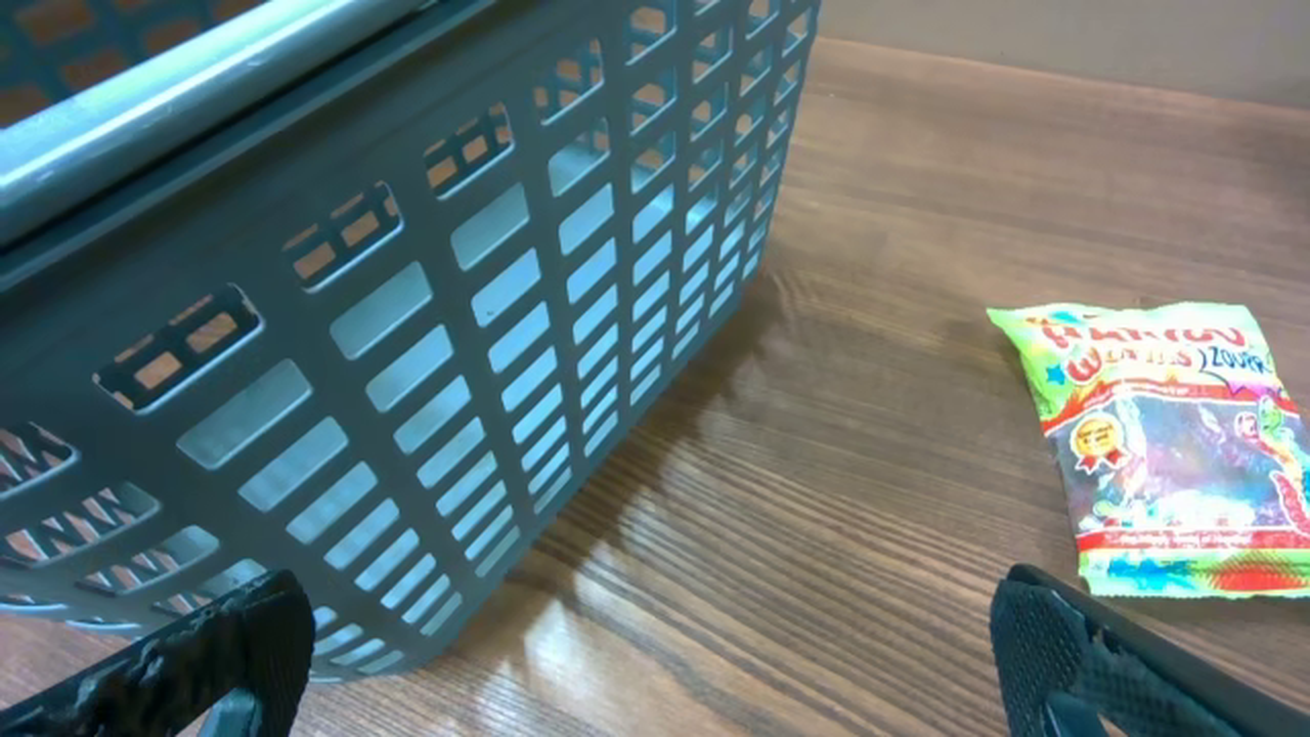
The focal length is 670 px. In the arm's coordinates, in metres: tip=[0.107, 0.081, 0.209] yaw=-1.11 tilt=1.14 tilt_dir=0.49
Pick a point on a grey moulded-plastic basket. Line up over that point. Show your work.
Grey moulded-plastic basket: at (512, 308)
Spot straight below the gripper: below the picture
Gap right in the picture: about -0.045 m
Gap up in the picture: about 0.103 m
Picture right, in the arm's axes = (cos(yaw), sin(yaw)) = (cos(-1.11), sin(-1.11)) = (0.445, -0.896)
Picture up, in the arm's axes = (-sin(yaw), cos(yaw)) = (0.896, 0.445)
Move = gap right * picture right + gap up * picture up = -0.045 * (0.445, -0.896) + 0.103 * (0.896, 0.445) = (0.072, 0.086) m
Goal = tip + move = (0.107, 0.081) + (0.072, 0.086) = (0.179, 0.167) m
Length of the move = sqrt(0.072^2 + 0.086^2) = 0.112 m
Already lined up (within 0.02 m)? 0.112 >= 0.02, so no
